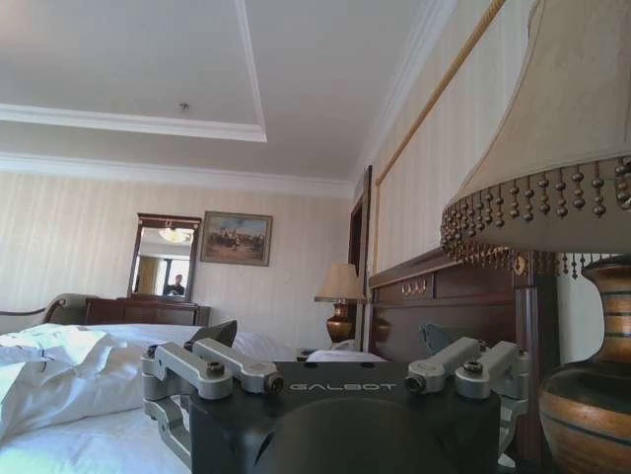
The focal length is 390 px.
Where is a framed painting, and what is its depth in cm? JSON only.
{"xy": [238, 239], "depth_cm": 451.2}
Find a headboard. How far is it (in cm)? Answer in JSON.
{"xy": [491, 305], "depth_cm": 108.1}
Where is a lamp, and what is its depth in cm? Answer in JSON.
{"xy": [566, 93], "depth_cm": 34.7}
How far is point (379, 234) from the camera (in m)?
2.95
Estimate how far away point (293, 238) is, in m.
4.55
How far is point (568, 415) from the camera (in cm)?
38.1
